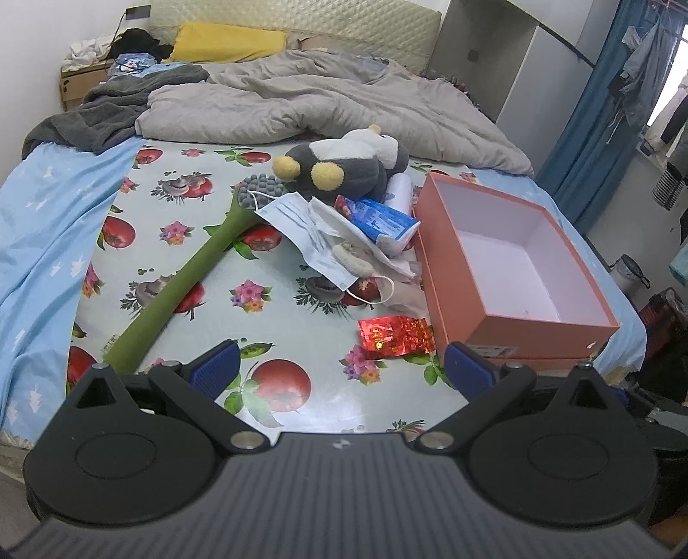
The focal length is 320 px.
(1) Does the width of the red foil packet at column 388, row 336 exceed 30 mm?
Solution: yes
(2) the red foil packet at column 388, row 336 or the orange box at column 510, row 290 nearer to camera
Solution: The red foil packet, I think.
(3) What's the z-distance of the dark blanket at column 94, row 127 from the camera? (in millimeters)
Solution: About 607 mm.
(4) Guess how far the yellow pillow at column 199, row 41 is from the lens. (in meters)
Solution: Maybe 1.275 m.
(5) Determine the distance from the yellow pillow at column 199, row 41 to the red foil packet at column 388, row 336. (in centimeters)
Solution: It's about 177.4 cm.
